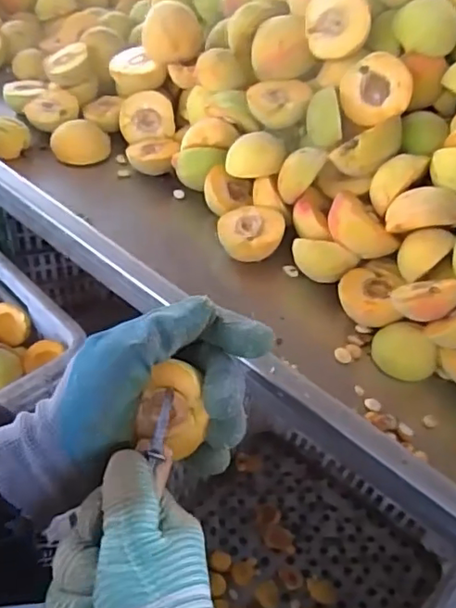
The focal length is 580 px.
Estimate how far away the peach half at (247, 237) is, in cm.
57.3
